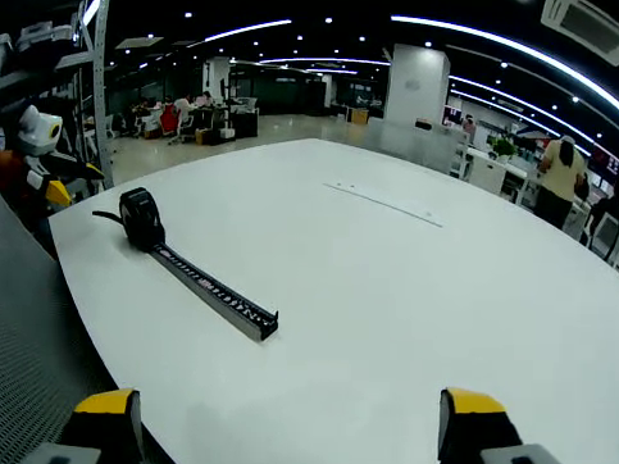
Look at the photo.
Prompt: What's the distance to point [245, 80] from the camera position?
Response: 5510 mm.

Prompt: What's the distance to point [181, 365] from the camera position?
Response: 205 mm.

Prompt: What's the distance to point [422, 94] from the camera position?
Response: 4797 mm.

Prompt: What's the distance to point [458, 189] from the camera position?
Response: 862 mm.

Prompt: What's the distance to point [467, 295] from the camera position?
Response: 341 mm.

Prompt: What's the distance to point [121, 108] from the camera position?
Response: 4770 mm.

